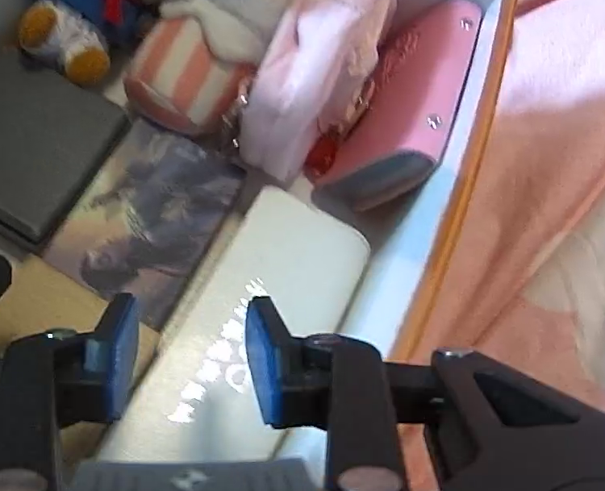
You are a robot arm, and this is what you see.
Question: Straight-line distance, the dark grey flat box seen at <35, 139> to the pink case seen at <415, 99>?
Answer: 16.6 cm

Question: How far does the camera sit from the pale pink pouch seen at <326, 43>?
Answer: 23.2 cm

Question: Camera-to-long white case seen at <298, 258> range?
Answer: 25.7 cm

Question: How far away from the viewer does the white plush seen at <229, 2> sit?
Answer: 24.6 cm

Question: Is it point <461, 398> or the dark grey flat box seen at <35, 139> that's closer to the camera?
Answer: point <461, 398>

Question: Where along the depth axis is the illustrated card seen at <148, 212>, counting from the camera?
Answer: 25.1 cm

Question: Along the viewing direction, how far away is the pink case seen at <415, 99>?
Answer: 25.6 cm

